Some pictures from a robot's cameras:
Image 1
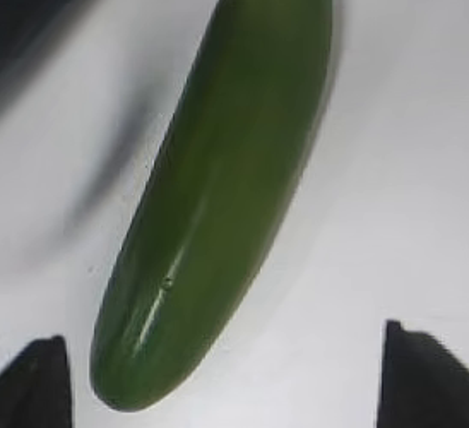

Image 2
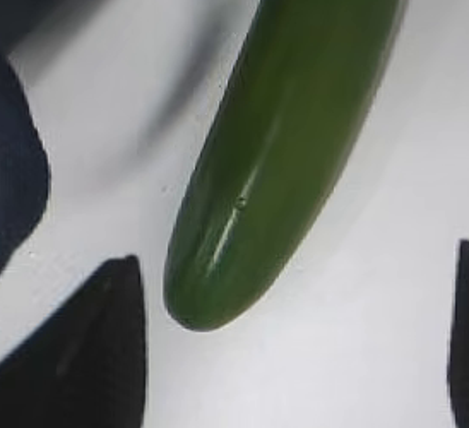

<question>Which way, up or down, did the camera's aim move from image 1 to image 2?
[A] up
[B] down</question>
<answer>B</answer>
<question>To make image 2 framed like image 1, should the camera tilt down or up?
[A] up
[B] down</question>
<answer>A</answer>
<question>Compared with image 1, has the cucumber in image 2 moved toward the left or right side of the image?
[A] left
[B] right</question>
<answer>B</answer>
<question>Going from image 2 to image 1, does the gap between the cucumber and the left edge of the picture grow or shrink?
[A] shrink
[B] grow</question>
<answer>A</answer>
